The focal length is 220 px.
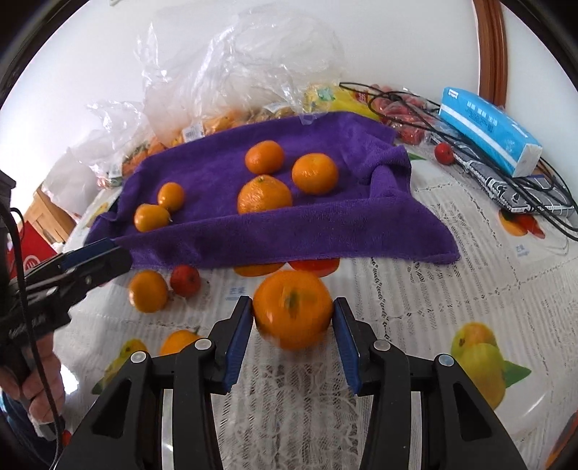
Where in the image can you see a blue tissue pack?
[487, 130]

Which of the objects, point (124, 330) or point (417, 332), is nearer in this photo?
point (417, 332)

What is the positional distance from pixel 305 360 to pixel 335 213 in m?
0.090

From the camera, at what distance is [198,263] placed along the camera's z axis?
0.554 ft

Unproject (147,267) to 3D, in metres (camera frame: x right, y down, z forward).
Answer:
(-0.141, 0.021, 0.181)

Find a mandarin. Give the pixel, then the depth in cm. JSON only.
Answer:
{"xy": [292, 308], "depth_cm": 9.9}

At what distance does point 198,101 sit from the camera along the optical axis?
28.8 centimetres

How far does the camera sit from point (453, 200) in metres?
0.171

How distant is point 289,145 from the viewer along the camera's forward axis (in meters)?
0.276

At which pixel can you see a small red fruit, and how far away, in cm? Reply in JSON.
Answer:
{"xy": [185, 281], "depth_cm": 14.7}

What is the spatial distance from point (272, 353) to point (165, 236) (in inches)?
4.68

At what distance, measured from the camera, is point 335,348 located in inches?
4.63

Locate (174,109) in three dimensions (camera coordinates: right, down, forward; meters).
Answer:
(-0.201, -0.232, 0.285)

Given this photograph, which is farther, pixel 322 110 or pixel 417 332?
pixel 322 110

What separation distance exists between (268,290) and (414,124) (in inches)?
10.25

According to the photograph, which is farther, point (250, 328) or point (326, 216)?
point (326, 216)

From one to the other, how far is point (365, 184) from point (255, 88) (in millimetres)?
253

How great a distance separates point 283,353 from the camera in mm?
121

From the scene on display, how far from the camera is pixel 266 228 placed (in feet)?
0.479

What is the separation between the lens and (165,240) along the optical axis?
0.157 metres
